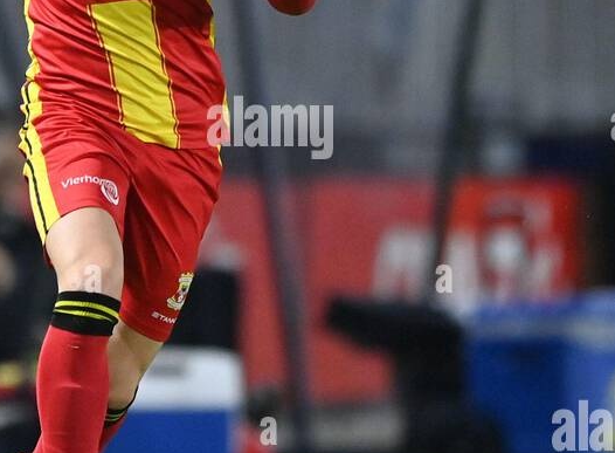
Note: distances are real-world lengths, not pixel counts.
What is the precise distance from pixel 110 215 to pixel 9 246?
6.39 m

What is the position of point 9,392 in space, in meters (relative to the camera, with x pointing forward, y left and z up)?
(12.18, 1.38, -0.77)

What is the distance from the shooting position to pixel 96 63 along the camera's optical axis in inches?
267

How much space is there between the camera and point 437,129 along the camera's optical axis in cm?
1560

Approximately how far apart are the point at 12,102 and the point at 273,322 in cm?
203

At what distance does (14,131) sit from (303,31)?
217cm

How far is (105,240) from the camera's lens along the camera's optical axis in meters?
6.51

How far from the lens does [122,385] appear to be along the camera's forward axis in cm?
690

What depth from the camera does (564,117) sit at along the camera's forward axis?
57.7ft

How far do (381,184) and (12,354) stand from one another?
344cm

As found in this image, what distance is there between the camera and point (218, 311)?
13.0 m

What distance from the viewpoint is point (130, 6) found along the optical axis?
6.84 m

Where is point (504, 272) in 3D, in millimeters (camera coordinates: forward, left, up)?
(16041, -1201, -278)

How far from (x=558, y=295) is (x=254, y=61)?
2910mm

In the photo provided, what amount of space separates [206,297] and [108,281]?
648 centimetres

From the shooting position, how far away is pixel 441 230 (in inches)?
597

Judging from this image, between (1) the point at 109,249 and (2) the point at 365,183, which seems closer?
(1) the point at 109,249

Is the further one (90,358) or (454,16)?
(454,16)

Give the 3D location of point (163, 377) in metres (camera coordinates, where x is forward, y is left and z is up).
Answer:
(12.28, 0.67, -0.70)

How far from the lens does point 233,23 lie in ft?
47.5

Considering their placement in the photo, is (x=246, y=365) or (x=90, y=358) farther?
(x=246, y=365)
